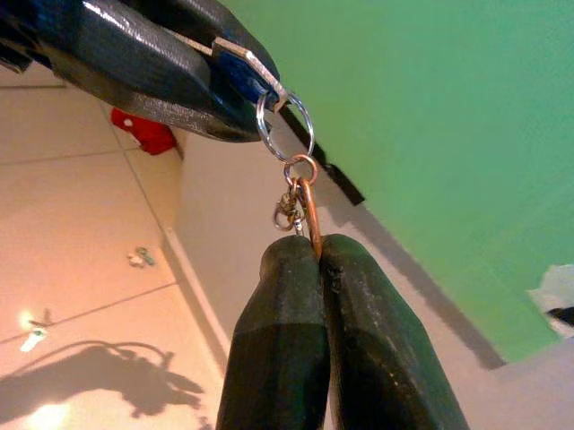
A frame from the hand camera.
Estimate the distance from the camera to the spot at pixel 426,183. Use a full sentence. The distance from the camera to the spot at pixel 426,183 is 328 millimetres.
Who's closer to the camera, the spot at pixel 382,242 or the spot at pixel 128,275? Use a full sentence. Of the spot at pixel 382,242 and the spot at pixel 128,275, the one in front from the camera's view is the spot at pixel 382,242.
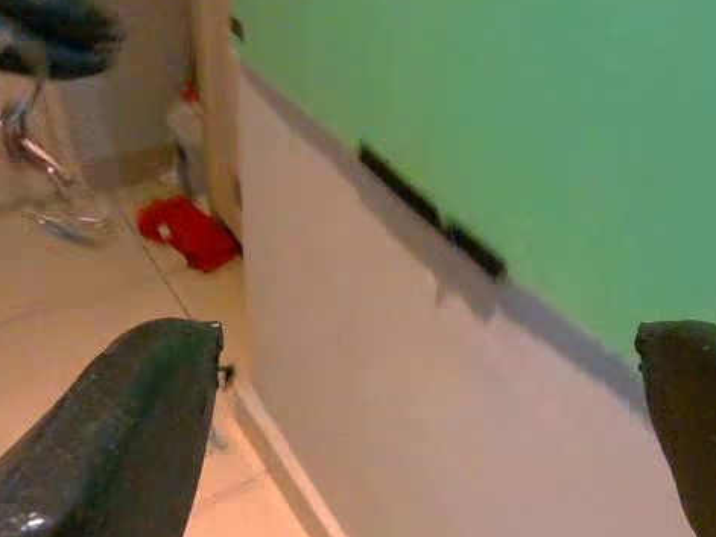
Estimate the distance from the camera to the spot at pixel 64,455. Use a full sentence. The distance from the camera to the spot at pixel 64,455 is 62 millimetres.
Who's closer to the camera, the spot at pixel 171,335 or the spot at pixel 506,425? Use a full sentence. Of the spot at pixel 171,335 and the spot at pixel 506,425, the one in front from the camera's view is the spot at pixel 171,335.
